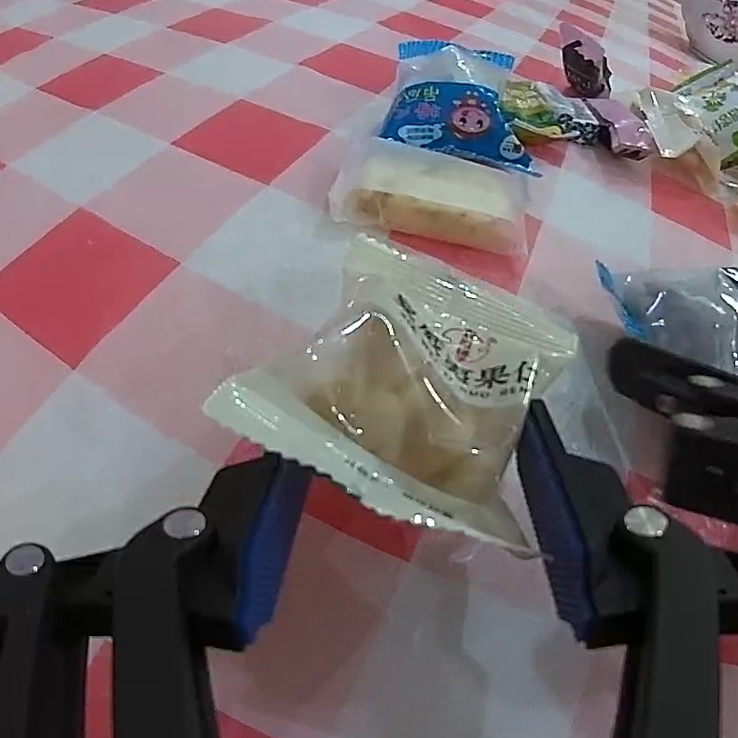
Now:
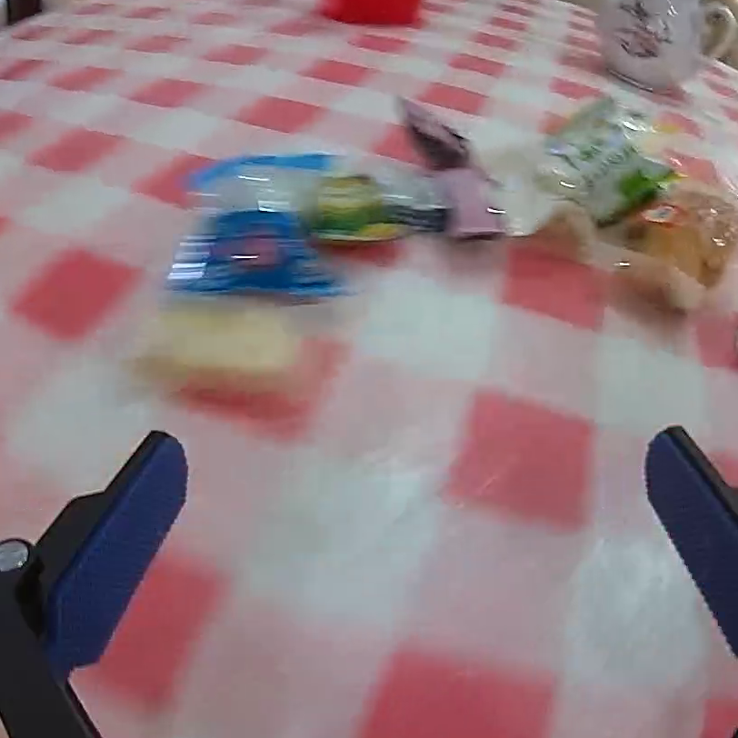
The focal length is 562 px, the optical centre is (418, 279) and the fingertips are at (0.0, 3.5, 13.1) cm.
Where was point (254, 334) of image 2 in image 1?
[474, 187]
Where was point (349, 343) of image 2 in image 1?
[540, 217]
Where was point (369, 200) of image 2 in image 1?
[540, 104]
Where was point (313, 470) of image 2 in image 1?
[535, 314]
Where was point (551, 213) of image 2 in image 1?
[694, 143]
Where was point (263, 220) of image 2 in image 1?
[472, 92]
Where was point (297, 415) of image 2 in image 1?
[514, 266]
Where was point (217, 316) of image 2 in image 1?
[434, 167]
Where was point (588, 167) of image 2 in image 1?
[711, 116]
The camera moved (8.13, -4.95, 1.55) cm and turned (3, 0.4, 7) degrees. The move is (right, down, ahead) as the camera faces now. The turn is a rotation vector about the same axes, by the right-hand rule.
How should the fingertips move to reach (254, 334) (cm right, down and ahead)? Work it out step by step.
In image 1: (474, 187)
Lens distortion: small
With the camera's turn undone = (474, 187) rotated by (-3, -0.4, -7) degrees = (460, 211)
Disparity in x = 460 - 254 = 206 px
Pixels from centre = 460 - 418 = 42 px
Depth = (focal length × move right - pixels from centre × move ahead) / disparity = (562 × 8.13 - 42 × 1.55) / 206 = (4569.06 - 65.1) / 206 = 4503.96 / 206 = 21.9 cm
Right of the camera ≈ -6.6 cm
Down from the camera ≈ 2.2 cm
Offset = (right, down, depth) - fingertips = (-6.6, 2.2, 21.9) - (0.0, 3.5, 13.1) = (-6.6, -1.3, 8.8) cm
Is that point where the fingertips would close? no
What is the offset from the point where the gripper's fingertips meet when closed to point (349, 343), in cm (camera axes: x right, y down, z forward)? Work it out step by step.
In image 1: (540, 217)
Lens distortion: small
With the camera's turn undone = (540, 217) rotated by (-3, -0.4, -7) degrees = (529, 233)
Disparity in x = 529 - 349 = 180 px
Pixels from centre = 529 - 418 = 111 px
Depth = (focal length × move right - pixels from centre × move ahead) / disparity = (562 × 8.13 - 111 × 1.55) / 180 = (4569.06 - 172.05) / 180 = 4397.01 / 180 = 24.4 cm
Right of the camera = (x - centre x) × depth / focal length = (349 - 418) × 24.4 / 562 = -3.0 cm
Down from the camera = (y - centre y) × depth / focal length = (343 - 279) × 24.4 / 562 = 2.8 cm
Offset = (right, down, depth) - fingertips = (-3.0, 2.8, 24.4) - (0.0, 3.5, 13.1) = (-3.0, -0.7, 11.3) cm
Is that point where the fingertips would close? no
